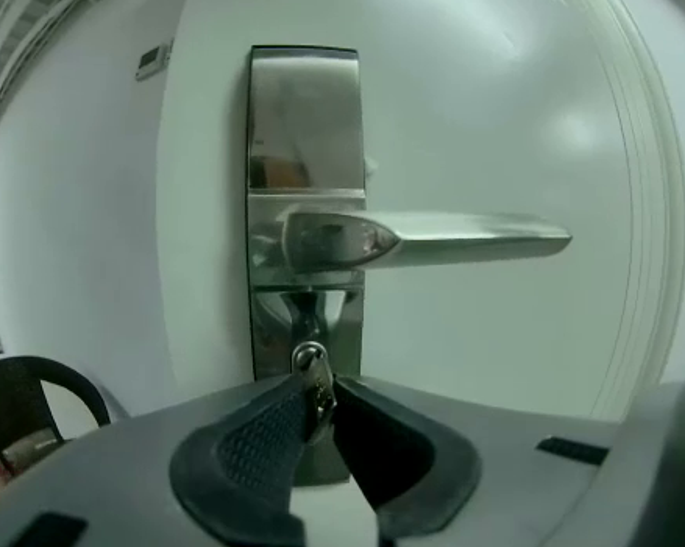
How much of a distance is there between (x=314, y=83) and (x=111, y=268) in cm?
19.1

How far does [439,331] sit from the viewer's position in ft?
0.52

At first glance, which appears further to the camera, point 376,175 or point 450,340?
point 450,340

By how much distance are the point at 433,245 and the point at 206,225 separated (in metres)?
0.12

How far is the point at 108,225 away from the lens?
4.88 inches

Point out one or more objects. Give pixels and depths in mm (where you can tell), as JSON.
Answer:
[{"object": "white door", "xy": [501, 100], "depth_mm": 145}, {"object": "level lever handle", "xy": [439, 240], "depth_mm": 75}, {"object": "silver lock plate", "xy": [305, 176], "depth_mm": 119}, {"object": "small metal key", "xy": [315, 370]}]

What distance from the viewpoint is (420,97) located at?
134 millimetres

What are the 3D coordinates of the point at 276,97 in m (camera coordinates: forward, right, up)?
(0.110, -0.035, 0.100)

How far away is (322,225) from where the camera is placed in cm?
7.6

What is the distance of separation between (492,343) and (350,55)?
22.9cm

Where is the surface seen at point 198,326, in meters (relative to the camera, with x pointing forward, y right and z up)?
(0.127, -0.087, -0.034)

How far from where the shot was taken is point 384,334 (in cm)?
15.2

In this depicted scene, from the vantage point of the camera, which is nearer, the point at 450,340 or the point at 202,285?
the point at 202,285

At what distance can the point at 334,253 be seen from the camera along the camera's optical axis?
0.08 m

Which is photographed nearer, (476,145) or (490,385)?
(476,145)

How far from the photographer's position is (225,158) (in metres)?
0.11

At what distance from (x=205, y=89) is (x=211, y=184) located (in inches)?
2.55

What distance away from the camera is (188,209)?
116 mm
